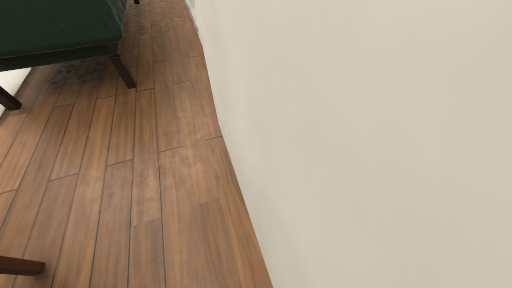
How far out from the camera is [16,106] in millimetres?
1248

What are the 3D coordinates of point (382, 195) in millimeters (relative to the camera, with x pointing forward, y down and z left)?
(76, 21, -50)

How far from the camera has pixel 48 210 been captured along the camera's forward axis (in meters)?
0.860

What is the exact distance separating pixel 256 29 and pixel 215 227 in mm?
825

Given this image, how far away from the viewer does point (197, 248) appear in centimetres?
77.1

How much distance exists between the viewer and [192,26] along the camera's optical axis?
6.959 feet

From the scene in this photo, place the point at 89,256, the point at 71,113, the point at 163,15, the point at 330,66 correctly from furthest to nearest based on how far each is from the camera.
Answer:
the point at 163,15, the point at 71,113, the point at 89,256, the point at 330,66

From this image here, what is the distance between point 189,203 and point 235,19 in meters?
0.846

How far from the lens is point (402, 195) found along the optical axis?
0.221 feet

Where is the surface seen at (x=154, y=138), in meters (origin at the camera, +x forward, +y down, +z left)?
(1.124, -0.032, 0.600)

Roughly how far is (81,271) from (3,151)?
928mm

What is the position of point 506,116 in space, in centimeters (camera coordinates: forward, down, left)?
(3.9, -0.6, -5.2)

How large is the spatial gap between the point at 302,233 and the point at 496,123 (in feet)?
0.549

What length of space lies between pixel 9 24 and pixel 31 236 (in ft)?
3.179

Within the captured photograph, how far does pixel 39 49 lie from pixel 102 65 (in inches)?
26.24

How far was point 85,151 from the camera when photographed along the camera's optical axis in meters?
1.063

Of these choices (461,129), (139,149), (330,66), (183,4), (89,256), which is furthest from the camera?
(183,4)

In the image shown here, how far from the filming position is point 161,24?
7.048 ft

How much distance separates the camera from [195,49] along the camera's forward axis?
1796 millimetres

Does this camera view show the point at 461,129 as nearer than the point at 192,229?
Yes

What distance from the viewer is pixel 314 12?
8.5 centimetres

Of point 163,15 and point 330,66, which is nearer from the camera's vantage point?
point 330,66

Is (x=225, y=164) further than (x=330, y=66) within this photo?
Yes
